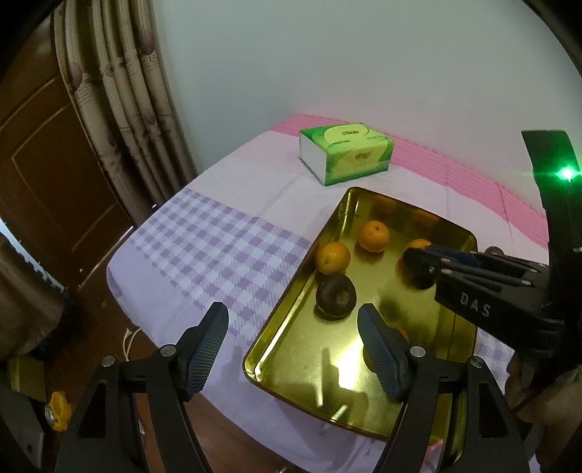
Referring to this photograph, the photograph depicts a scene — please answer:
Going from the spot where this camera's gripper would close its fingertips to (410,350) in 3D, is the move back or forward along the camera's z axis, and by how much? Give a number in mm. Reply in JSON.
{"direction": "back", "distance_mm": 61}

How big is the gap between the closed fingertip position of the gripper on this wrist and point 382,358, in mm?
66

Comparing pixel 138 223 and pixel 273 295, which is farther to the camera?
pixel 138 223

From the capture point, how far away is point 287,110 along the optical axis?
566mm

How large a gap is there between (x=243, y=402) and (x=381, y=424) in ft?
0.419

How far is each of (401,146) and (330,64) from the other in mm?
260

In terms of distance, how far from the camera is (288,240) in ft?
0.887

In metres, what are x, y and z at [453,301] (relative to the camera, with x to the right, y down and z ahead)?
(0.085, 0.029, 0.093)

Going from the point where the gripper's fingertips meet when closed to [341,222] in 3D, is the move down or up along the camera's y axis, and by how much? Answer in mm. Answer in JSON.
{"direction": "up", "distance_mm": 65}

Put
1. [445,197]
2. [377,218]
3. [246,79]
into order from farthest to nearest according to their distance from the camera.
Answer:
[246,79]
[445,197]
[377,218]

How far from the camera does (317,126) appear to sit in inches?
19.19

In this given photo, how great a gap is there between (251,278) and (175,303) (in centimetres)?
9.4

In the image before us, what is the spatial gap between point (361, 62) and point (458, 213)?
384 mm

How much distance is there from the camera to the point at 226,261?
0.845 ft

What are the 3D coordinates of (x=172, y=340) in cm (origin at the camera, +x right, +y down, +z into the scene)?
(-12.7, 10.0, 20.0)

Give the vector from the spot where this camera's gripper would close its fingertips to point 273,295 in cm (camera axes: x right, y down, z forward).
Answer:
(-1.9, 1.6, 9.7)

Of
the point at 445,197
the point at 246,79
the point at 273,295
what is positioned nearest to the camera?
the point at 273,295

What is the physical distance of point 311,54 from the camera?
0.398m

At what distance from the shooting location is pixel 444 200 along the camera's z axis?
12.17 inches

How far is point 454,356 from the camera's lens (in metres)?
0.155

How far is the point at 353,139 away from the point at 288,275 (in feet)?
0.751

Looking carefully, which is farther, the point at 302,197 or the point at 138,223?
the point at 138,223

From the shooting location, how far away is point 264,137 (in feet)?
1.502

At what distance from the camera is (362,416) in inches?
5.85

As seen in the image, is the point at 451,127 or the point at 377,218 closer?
the point at 377,218

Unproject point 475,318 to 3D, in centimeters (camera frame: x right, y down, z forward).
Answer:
(8.9, 3.5, 7.7)

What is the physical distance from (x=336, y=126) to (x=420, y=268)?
0.287 meters
